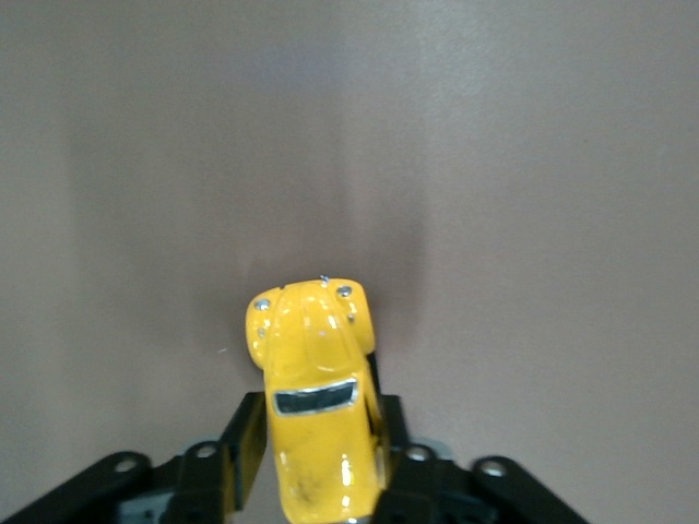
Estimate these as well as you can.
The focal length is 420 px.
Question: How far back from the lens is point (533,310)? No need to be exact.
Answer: 0.17 meters

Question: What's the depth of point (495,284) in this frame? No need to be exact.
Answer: 0.17 meters

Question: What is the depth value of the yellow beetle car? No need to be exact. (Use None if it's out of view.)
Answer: 0.15 meters

